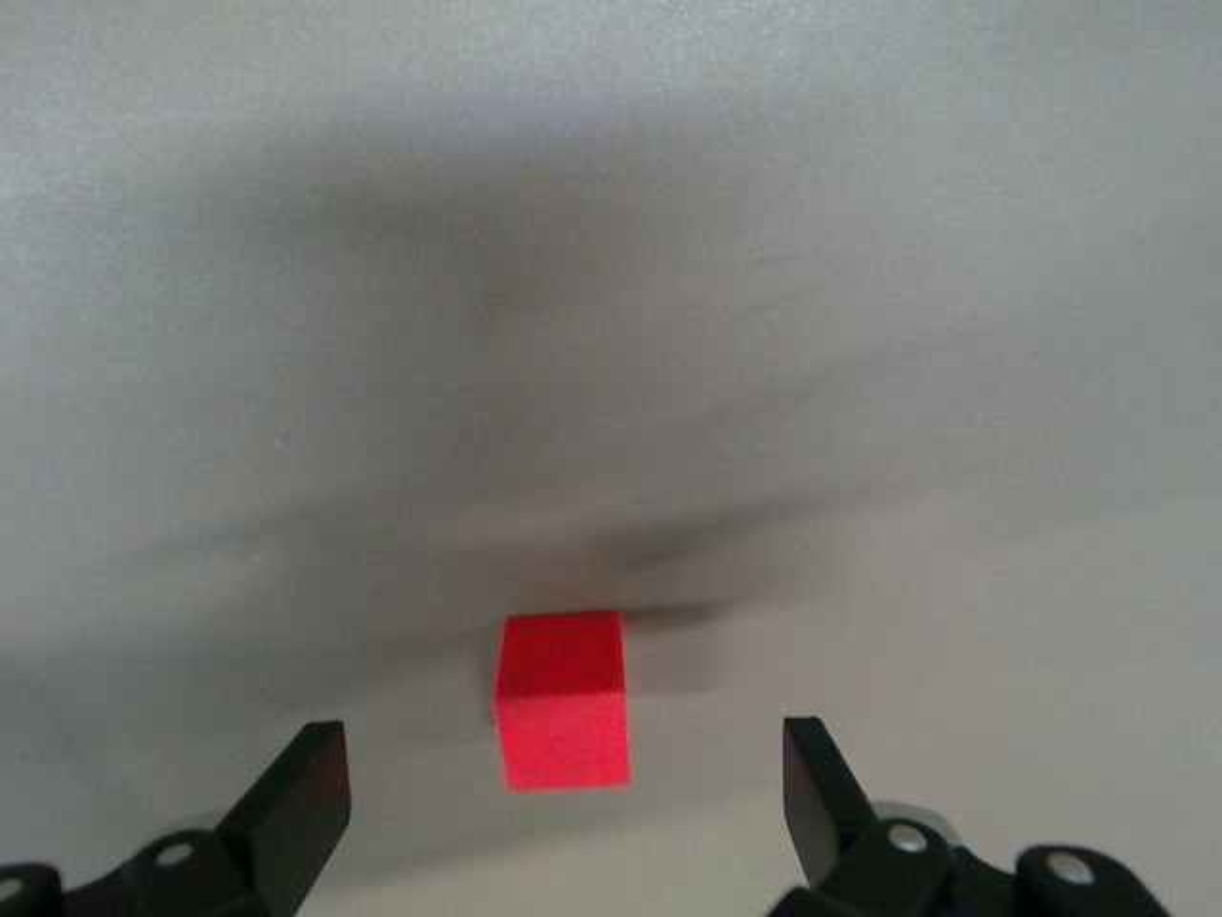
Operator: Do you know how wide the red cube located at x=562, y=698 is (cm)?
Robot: Just about 3.4 cm.
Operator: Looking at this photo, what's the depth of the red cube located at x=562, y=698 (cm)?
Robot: About 19.4 cm.
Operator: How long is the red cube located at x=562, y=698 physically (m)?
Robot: It comes to about 0.048 m.
